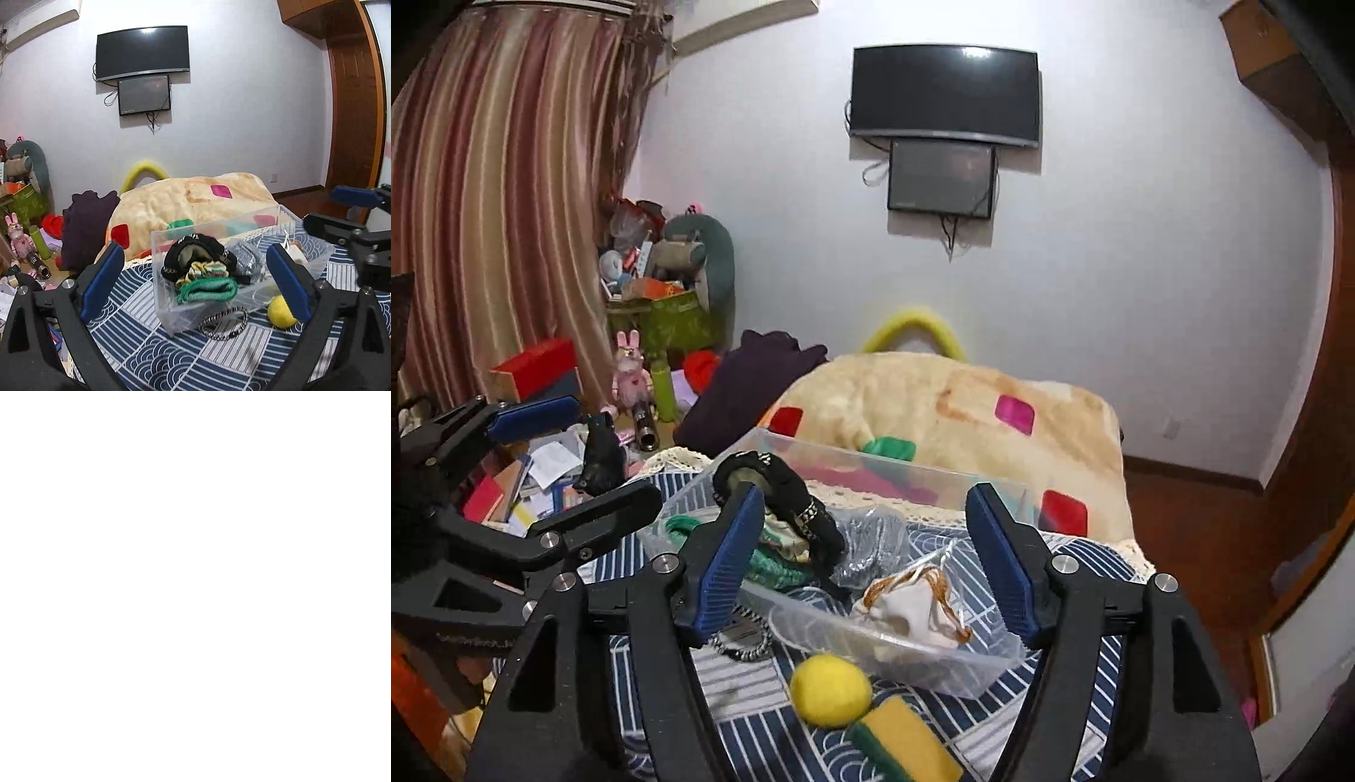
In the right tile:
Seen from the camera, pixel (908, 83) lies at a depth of 1.03 meters.
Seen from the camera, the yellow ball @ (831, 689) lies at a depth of 0.16 meters.
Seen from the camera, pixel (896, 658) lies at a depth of 0.17 meters.
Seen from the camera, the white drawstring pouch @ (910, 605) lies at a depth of 0.18 meters.
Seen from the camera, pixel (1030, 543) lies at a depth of 0.09 meters.
